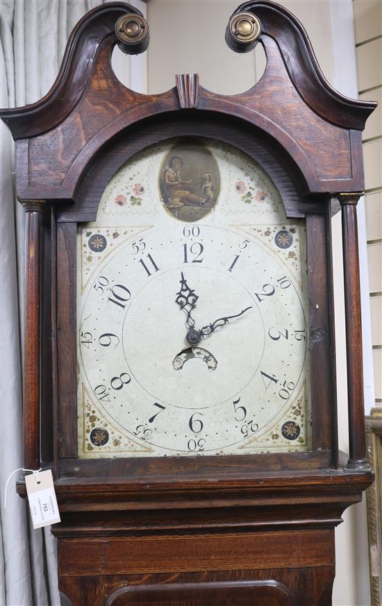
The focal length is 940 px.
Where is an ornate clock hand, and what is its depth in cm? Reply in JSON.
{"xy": [187, 300], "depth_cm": 127.9}
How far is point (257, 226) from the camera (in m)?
1.29
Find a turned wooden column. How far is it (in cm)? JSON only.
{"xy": [353, 334], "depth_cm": 125.7}
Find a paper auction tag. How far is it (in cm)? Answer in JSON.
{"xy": [42, 499], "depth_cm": 120.5}
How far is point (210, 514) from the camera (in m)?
1.24
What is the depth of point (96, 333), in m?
1.27
